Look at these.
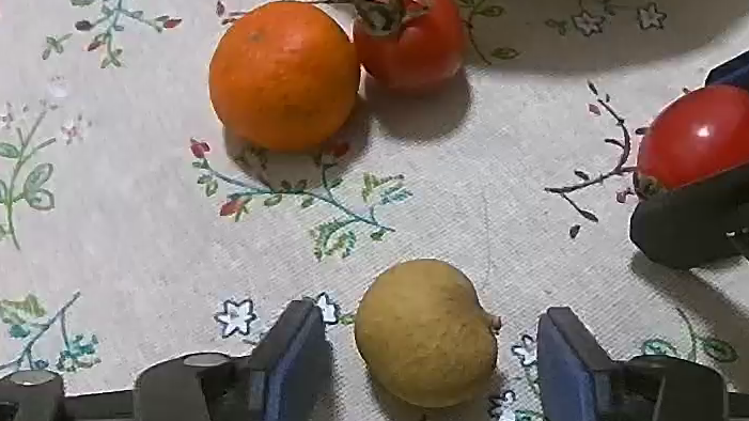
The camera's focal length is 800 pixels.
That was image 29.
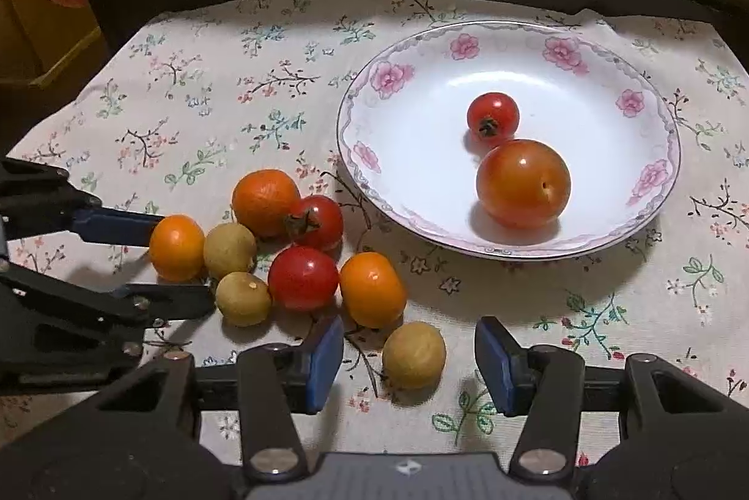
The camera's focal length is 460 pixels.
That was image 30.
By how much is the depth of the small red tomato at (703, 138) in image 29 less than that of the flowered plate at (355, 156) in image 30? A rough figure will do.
5 centimetres

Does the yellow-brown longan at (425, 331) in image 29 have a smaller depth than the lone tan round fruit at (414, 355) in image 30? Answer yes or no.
yes

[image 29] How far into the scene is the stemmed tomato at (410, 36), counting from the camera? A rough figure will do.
18 centimetres

